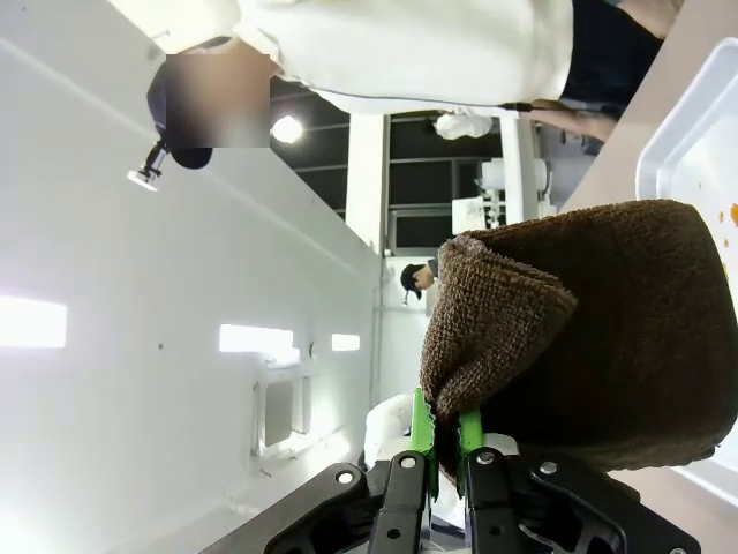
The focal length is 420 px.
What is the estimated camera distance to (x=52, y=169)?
134.1cm

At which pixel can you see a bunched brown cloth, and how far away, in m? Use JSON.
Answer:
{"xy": [601, 335], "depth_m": 0.126}

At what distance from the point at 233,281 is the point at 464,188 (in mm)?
4863

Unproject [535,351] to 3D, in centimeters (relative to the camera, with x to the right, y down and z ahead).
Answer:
(5.1, 1.8, 11.7)

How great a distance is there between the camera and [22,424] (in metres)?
1.166

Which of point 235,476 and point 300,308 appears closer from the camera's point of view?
point 235,476

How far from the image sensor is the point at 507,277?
0.387 feet

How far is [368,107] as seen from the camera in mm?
742

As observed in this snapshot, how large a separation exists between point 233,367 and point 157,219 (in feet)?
3.776

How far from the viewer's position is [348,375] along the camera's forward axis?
495.9cm

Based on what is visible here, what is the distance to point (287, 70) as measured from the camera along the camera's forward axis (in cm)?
66.5

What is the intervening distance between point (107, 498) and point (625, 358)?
7.005 ft

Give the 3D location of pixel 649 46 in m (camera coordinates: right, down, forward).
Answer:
(0.431, -0.365, 0.448)

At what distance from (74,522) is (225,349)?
1.511 meters

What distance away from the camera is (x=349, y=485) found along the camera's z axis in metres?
0.096

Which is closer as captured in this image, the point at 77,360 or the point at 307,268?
the point at 77,360

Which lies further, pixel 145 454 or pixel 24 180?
pixel 145 454

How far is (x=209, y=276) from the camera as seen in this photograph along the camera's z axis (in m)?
2.488
